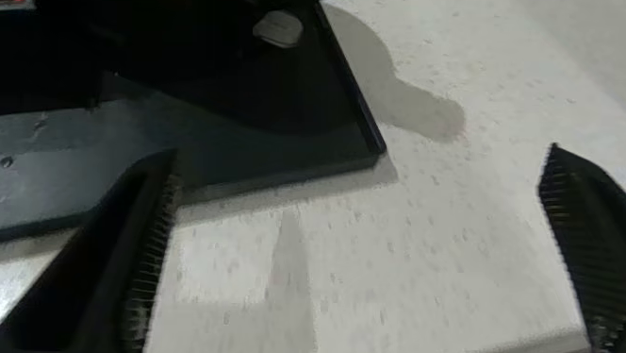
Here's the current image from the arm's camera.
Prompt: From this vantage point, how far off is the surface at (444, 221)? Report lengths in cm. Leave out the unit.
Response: 33

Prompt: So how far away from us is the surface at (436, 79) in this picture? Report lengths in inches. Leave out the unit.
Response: 16

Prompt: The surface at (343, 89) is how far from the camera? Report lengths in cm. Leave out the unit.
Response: 37

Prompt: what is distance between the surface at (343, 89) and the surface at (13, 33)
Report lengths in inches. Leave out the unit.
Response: 7

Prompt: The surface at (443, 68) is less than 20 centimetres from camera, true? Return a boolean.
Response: false

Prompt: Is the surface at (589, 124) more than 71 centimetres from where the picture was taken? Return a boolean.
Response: false

